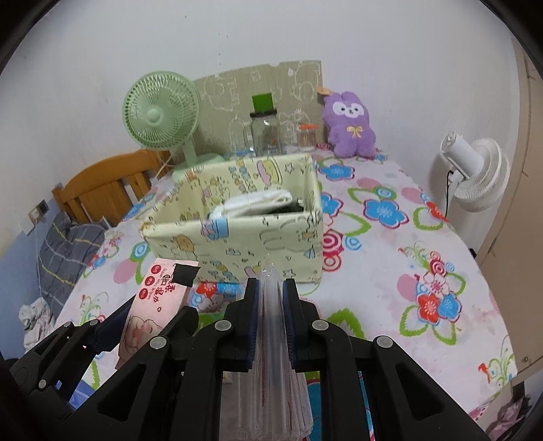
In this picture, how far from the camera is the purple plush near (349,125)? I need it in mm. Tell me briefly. The range from the camera to the purple plush near (349,125) is 471 mm.
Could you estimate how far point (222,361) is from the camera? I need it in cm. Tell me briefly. The camera is separated from point (222,361) by 6.4 cm.
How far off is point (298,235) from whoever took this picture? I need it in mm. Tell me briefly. Point (298,235) appears at a camera distance of 184 mm.
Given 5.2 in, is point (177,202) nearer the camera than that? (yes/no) no
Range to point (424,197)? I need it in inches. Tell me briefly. Point (424,197) appears at a camera distance of 12.9 in.
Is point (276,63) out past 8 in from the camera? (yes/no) yes
